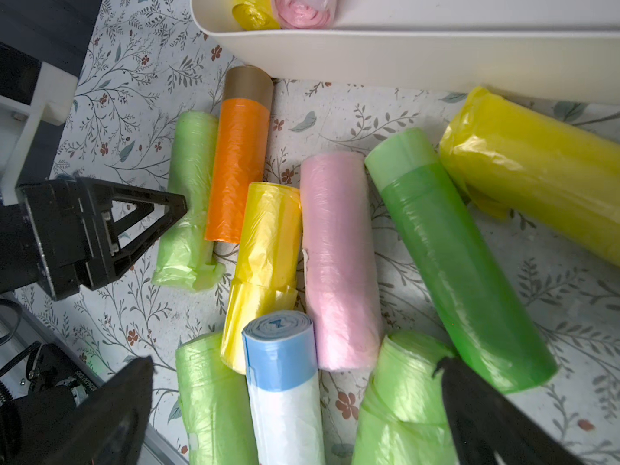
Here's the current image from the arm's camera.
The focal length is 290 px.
Vertically in the frame, which direction is the pink roll @ (339, 258) from the green roll @ (495, 337): down or up?
Answer: Up
Relative position in the image: is the green roll @ (495, 337) right or left of the pink roll @ (339, 258)?
Answer: Right
Is the pink roll @ (339, 258) too wide for the jaws at an opening of 2 cm? (Y/N)
Answer: Y
